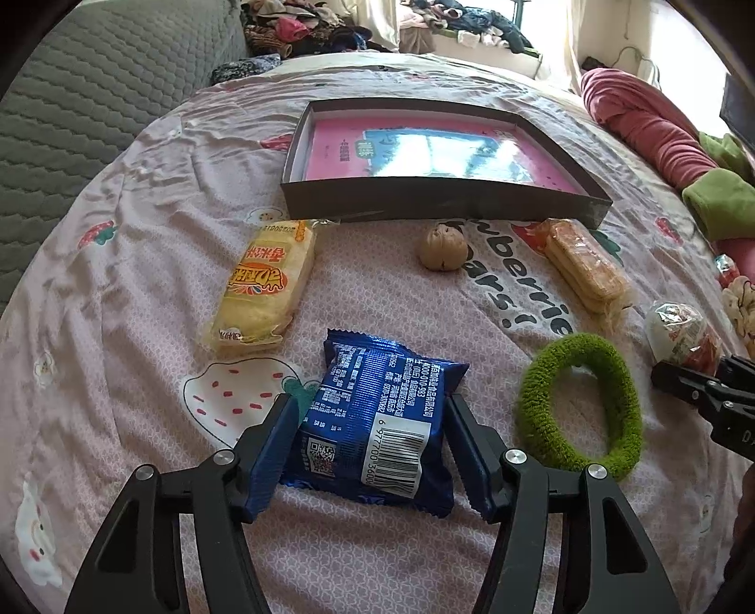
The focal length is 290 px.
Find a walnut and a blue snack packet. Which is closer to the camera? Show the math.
Walnut: pixel (441, 250), depth ≈ 17.3 cm
Blue snack packet: pixel (368, 442), depth ≈ 10.0 cm
Compare the depths: 10.0 < 17.3
Closer: blue snack packet
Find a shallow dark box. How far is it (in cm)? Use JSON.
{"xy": [347, 199], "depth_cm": 19.3}
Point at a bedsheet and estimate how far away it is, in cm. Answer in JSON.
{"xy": [127, 316], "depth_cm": 14.1}
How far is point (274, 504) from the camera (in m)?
0.096
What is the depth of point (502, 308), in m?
0.158
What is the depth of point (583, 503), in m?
0.052
